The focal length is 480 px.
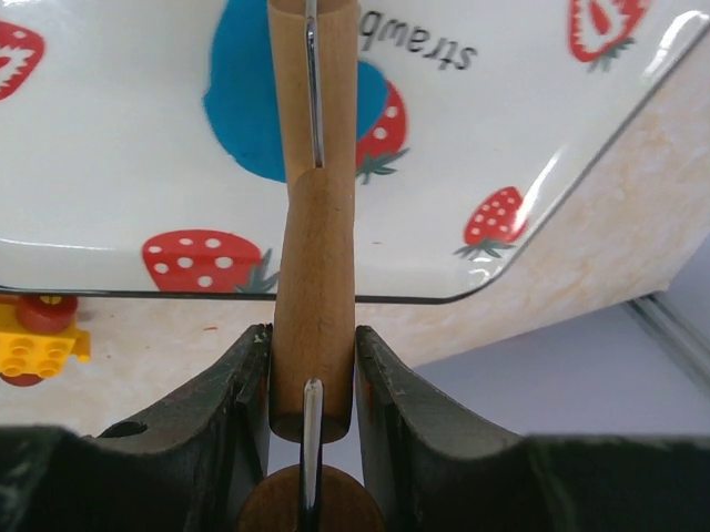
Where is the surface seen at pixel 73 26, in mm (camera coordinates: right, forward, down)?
(-101, 166, -87)

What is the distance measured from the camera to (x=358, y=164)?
26.3 cm

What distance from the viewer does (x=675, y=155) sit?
37.6 cm

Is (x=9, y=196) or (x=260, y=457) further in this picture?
(x=9, y=196)

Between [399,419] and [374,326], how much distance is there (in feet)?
1.027

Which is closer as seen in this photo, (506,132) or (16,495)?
(16,495)

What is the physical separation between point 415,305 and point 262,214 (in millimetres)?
174

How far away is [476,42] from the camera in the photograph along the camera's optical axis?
9.28 inches

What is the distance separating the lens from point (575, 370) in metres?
0.559

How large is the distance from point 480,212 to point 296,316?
0.230m

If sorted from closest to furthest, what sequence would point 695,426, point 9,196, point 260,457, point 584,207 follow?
point 260,457 < point 9,196 < point 584,207 < point 695,426

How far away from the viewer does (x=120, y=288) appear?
24.4 cm

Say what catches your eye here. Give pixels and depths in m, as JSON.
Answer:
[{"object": "wooden rolling pin", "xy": [313, 277], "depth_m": 0.138}]

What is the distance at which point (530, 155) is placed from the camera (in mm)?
309

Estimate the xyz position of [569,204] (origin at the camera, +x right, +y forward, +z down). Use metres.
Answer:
(0.161, 0.369, -0.046)

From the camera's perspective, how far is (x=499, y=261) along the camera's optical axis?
1.198 feet

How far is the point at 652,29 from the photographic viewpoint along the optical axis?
27.2 cm

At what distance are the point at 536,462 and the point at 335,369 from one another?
0.305 feet
